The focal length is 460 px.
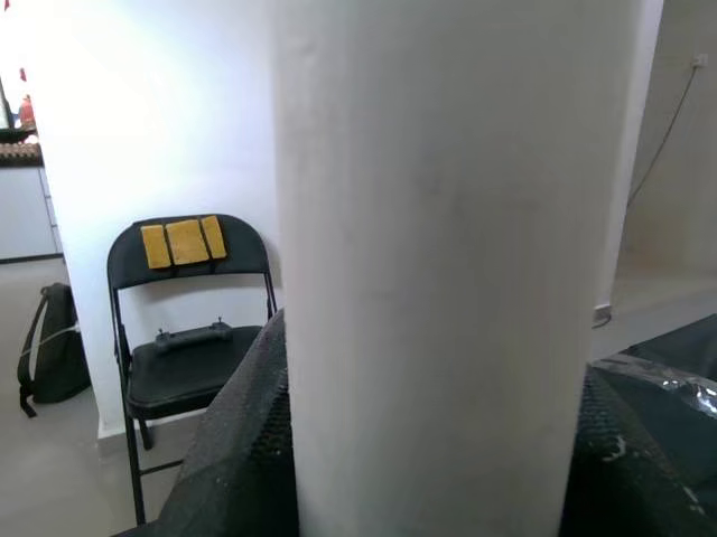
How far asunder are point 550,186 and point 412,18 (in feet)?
0.08

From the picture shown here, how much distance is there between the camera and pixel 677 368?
0.45m

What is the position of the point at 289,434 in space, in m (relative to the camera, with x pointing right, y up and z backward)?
(-0.010, -0.024, -0.063)

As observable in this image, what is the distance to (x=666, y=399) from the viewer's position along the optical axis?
40.7 cm

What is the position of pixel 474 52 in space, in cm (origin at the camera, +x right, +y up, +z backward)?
(1.2, 2.2, -4.7)

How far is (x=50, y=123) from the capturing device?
1.09 meters

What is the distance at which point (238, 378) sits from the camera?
0.07m

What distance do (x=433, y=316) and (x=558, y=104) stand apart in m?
0.03

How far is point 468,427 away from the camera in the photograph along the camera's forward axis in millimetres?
59

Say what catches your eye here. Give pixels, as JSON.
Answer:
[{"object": "folding chair", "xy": [185, 375]}]

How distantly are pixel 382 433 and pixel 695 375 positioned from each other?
0.51m

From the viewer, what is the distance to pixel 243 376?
2.86 inches

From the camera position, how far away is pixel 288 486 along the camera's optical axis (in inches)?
2.47

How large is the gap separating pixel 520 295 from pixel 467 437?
21 mm

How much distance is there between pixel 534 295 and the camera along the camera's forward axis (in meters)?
0.05
